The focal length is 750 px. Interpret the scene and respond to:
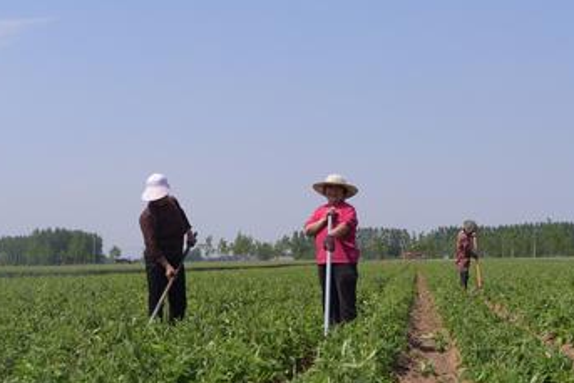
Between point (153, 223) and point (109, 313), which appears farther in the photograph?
point (109, 313)

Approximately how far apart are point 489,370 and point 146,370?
298 cm

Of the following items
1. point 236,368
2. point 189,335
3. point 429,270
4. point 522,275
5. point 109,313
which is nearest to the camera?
point 236,368

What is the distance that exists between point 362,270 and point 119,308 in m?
28.0

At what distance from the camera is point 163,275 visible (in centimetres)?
866

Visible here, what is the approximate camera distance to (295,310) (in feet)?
36.3

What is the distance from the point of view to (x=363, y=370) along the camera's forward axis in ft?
17.7

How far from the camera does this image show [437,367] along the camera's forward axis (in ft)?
29.3

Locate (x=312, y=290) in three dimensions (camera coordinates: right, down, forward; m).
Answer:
(0.63, 2.57, 19.28)

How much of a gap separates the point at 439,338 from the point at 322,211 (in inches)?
131

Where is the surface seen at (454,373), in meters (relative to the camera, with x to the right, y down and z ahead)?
(1.87, 2.06, 8.48)

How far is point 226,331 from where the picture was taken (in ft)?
27.2

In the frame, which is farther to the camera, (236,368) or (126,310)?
(126,310)

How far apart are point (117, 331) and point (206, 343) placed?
1488mm

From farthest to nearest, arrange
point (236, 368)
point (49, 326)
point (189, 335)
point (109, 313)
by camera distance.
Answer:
point (109, 313) > point (49, 326) > point (189, 335) > point (236, 368)

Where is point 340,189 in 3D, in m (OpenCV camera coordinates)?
(0.60, -0.01, 8.56)

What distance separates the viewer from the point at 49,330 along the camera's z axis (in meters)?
9.44

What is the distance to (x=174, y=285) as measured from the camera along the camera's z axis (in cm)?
856

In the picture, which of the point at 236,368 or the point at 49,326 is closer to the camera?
the point at 236,368

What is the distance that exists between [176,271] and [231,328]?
0.88 m

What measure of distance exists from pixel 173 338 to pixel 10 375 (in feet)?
4.78

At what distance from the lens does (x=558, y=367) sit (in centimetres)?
628

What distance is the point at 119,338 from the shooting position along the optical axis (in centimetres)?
728
